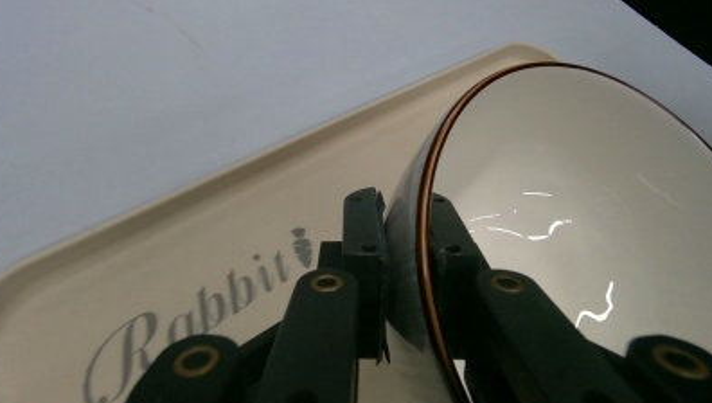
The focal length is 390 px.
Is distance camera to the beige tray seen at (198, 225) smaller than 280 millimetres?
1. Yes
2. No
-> 1
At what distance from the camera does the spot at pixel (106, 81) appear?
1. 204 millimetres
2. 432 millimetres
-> 1
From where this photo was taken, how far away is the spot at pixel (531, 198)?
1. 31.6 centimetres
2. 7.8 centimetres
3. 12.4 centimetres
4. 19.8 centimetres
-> 3
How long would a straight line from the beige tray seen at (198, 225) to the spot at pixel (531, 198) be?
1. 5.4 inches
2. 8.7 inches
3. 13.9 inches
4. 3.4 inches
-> 1
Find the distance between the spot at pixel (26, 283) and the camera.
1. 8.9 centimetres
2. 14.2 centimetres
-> 2
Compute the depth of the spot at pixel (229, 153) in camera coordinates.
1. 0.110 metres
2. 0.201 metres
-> 2
